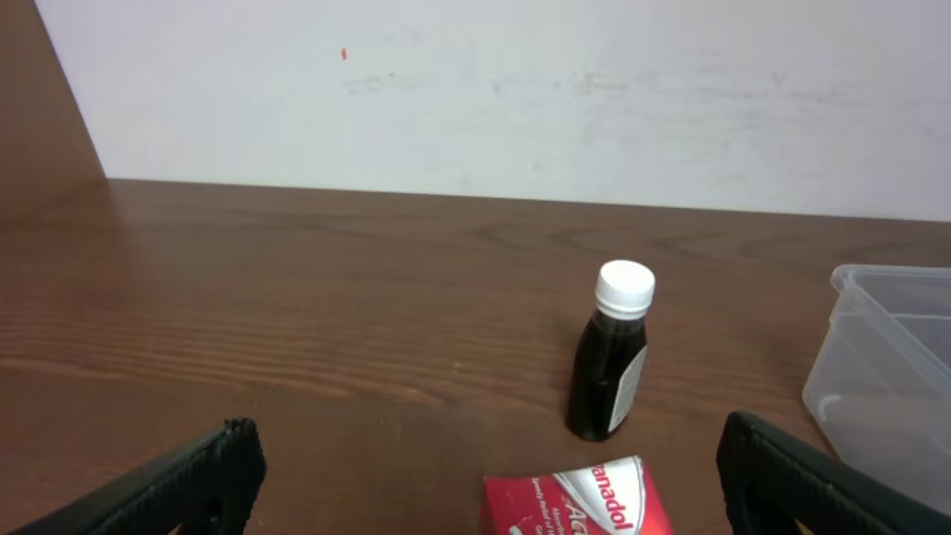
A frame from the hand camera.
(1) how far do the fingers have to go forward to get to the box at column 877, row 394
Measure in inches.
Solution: ~4.9 inches
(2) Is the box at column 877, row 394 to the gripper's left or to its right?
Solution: Right
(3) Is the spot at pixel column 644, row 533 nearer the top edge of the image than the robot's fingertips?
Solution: No
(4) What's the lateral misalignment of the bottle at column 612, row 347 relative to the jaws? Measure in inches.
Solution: 2.9 inches right
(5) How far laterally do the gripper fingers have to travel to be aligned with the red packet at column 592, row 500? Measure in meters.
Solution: 0.054 meters right
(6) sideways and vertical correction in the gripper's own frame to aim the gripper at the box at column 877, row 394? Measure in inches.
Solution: 8.2 inches right, 3.8 inches down
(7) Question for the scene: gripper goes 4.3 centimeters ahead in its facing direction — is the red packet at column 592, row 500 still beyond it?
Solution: Yes
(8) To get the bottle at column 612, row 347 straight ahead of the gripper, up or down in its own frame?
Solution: Down
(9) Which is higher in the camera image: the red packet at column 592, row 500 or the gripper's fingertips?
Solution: The gripper's fingertips
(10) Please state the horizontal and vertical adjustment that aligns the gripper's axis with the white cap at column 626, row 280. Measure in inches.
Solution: 3.1 inches right, 1.8 inches down
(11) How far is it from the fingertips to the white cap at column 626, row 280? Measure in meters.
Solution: ~0.181 meters
